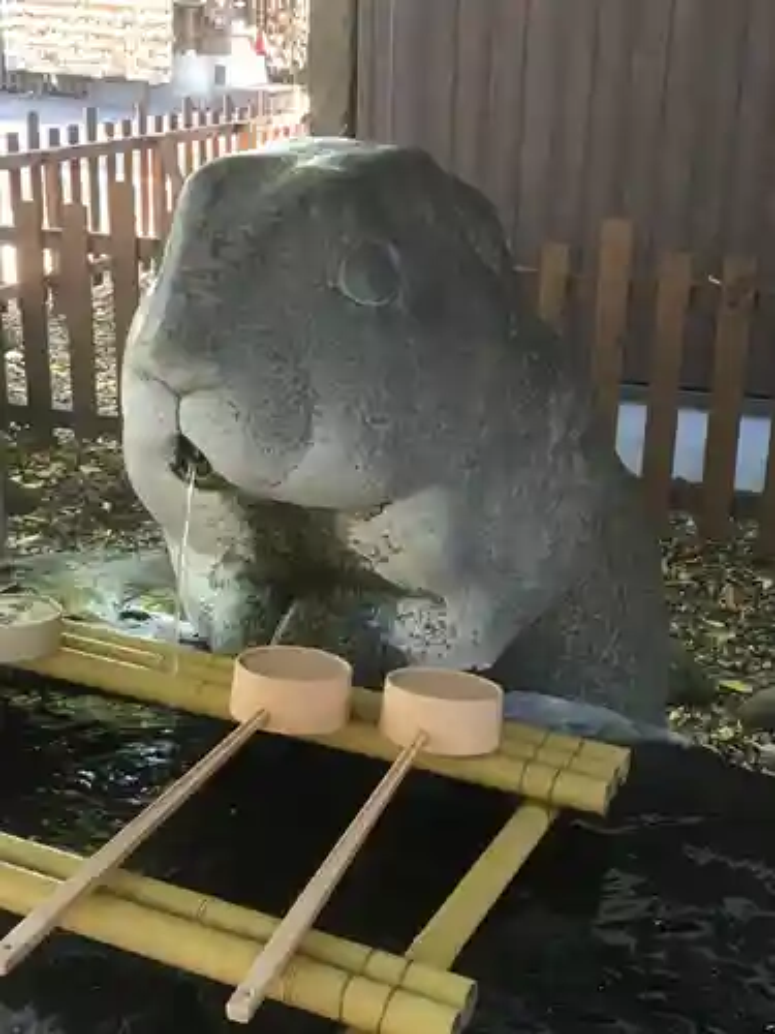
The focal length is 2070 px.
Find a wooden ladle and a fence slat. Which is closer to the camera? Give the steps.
Wooden ladle: at (412, 731), depth ≈ 174.7 cm
Fence slat: at (726, 396), depth ≈ 390.5 cm
Comparison: 174.7 < 390.5
Closer: wooden ladle
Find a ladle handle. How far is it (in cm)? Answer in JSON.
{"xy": [317, 892], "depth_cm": 150.3}
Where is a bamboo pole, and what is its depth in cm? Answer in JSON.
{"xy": [346, 739], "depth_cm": 177.7}
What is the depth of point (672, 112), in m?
4.594
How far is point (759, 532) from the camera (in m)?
3.940
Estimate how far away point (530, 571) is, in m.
1.910
